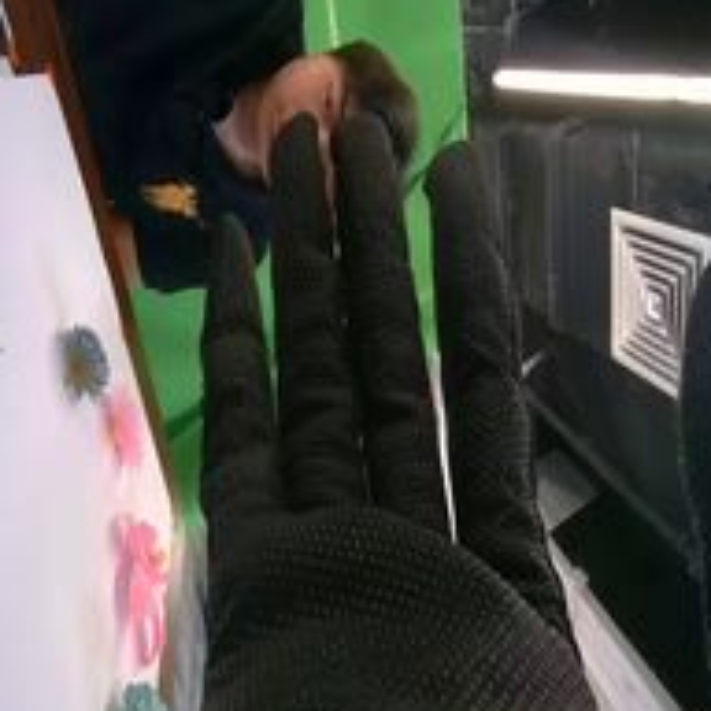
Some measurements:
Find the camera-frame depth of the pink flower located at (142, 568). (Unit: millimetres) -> Looks like 347 millimetres.
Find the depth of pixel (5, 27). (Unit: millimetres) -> Looks like 310 millimetres.
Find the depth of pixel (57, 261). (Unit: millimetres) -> Looks like 322 millimetres.
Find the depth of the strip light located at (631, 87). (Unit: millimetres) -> Looks like 1339 millimetres.
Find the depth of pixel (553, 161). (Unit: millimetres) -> Looks like 1683 millimetres.
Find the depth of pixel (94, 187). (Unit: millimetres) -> Looks like 430 millimetres.
